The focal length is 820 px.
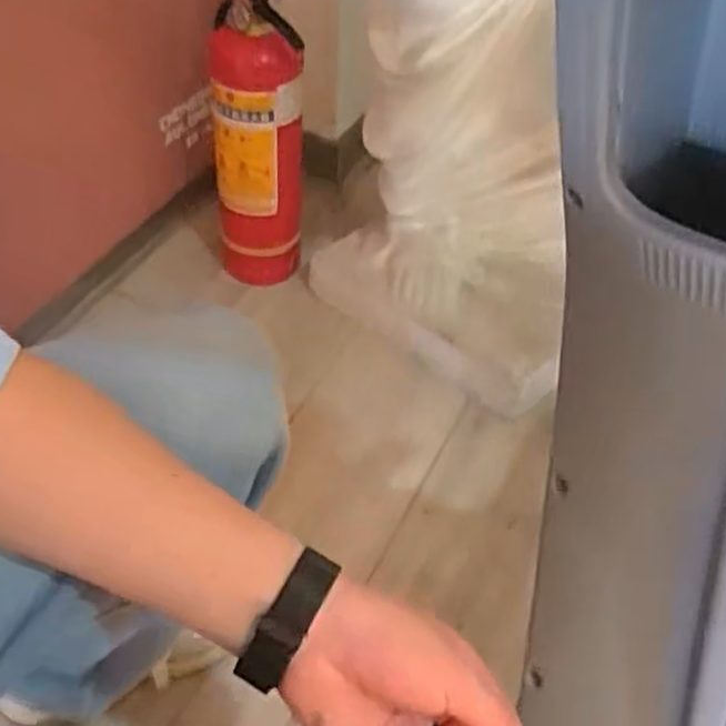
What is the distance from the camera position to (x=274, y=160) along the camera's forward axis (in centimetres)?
109.6

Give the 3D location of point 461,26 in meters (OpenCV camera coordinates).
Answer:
(0.107, -0.370, 0.896)

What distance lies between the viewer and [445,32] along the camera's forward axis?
2.952ft

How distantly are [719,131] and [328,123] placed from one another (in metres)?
1.03

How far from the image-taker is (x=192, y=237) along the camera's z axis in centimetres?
129.2

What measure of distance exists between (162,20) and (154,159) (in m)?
0.25

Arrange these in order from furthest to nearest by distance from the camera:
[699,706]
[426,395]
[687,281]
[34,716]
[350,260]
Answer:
[350,260]
[426,395]
[34,716]
[699,706]
[687,281]

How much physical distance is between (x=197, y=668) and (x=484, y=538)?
14.07 inches

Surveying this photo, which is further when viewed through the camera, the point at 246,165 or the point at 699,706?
the point at 246,165

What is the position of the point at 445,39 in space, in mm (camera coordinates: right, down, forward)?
(91, -359, 905)

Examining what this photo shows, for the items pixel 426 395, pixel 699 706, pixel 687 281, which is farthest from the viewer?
pixel 426 395

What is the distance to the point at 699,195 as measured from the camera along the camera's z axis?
445 mm

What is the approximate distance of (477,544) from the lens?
98.6cm

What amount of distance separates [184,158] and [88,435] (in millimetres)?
932

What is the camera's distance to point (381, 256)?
122.3 centimetres

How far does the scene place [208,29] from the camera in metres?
1.01

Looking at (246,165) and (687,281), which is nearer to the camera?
(687,281)

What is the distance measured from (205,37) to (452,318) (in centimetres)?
49.3

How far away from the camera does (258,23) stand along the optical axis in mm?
997

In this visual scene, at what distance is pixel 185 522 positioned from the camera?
0.38 metres

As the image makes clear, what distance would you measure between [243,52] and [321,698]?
33.66 inches

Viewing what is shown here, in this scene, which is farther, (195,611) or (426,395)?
(426,395)

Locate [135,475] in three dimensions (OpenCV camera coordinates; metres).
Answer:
(-0.107, 0.053, 0.382)
